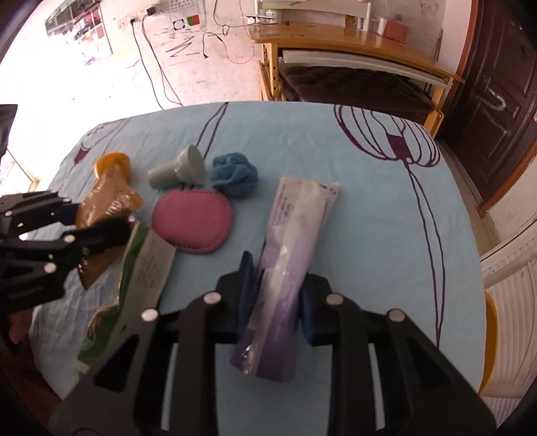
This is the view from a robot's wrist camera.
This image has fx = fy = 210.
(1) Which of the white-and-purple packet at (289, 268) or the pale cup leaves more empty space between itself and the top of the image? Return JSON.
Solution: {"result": "the white-and-purple packet"}
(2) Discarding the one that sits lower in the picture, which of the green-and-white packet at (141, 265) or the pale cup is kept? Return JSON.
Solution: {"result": "the pale cup"}
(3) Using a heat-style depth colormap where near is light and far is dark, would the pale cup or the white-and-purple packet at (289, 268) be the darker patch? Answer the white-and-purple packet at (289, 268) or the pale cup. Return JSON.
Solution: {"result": "the pale cup"}
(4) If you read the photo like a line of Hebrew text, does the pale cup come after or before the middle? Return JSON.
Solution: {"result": "after"}
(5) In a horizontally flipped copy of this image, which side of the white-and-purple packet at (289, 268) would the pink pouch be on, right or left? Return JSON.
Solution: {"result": "right"}
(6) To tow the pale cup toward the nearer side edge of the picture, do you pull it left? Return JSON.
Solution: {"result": "yes"}
